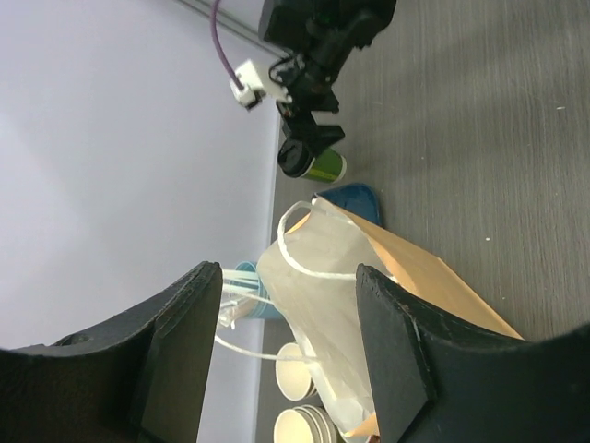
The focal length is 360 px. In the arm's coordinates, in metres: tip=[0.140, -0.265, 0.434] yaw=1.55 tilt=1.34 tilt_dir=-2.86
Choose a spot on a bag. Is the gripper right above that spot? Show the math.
Bag: pixel (308, 268)
Going straight down, the gripper lands at: (580, 311)
Gap right in the image ≈ -0.218 m
Gap up in the image ≈ 0.056 m
Image right, in the arm's axes = (cos(yaw), sin(yaw)) = (cos(1.55), sin(1.55)) = (0.021, 1.000)
Image up, in the arm's axes = (-sin(yaw), cos(yaw)) = (-1.000, 0.021)
Move = gap right · image right + gap up · image up = -0.218 · (0.021, 1.000) + 0.056 · (-1.000, 0.021) = (-0.061, -0.217) m
Target = tip + move = (0.140, -0.265) + (-0.061, -0.217) = (0.079, -0.482) m
Length of the move = √((-0.061)² + (-0.217)²) = 0.225 m
Lined up (within 0.02 m)? 0.225 ≥ 0.02, so no
